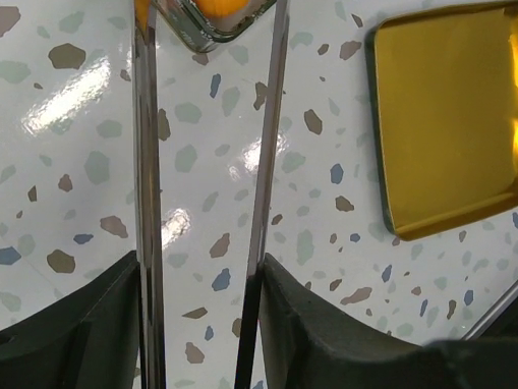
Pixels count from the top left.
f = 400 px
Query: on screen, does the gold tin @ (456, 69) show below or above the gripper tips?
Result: Above.
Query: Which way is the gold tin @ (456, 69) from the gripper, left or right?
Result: Right.
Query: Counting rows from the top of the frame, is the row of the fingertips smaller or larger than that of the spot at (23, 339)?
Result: Smaller.
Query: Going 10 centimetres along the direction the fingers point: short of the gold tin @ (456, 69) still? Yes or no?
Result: Yes.
